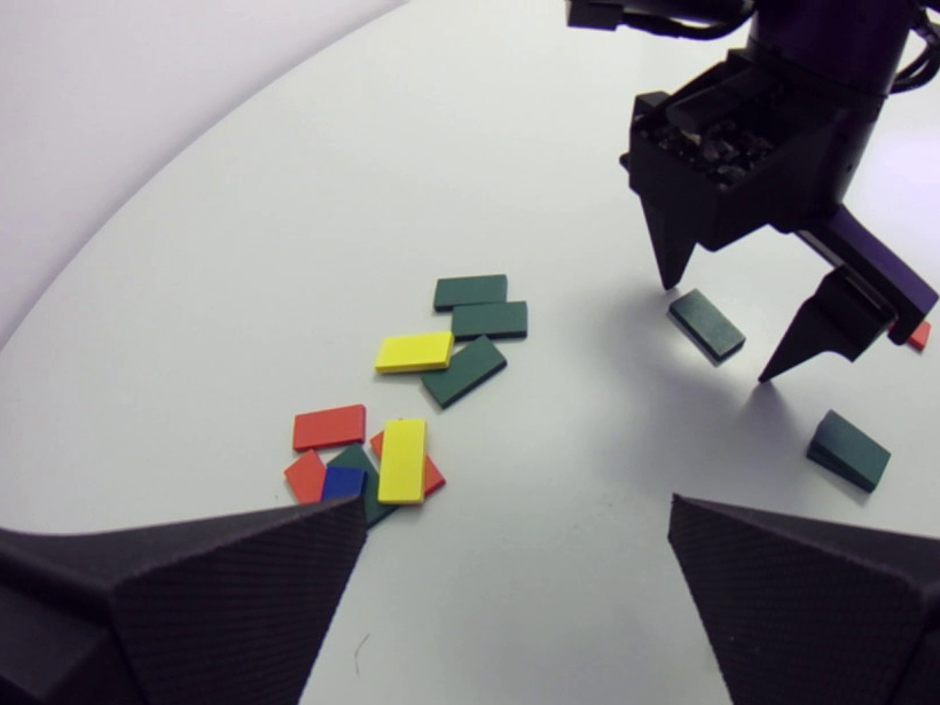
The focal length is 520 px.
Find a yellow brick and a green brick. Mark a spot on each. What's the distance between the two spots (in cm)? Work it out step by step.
Yellow brick: at (412, 353), depth ≈ 27.6 cm
Green brick: at (483, 288), depth ≈ 29.9 cm
Difference across the image ≈ 5.3 cm
Depth difference = 29.9 - 27.6 = 2.3 cm
Distance = √(difference across the image² + depth difference²) = √(5.3² + 2.3²) = 5.8 cm
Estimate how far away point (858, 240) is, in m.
0.165
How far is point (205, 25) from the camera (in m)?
0.444
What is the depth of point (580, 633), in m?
0.204
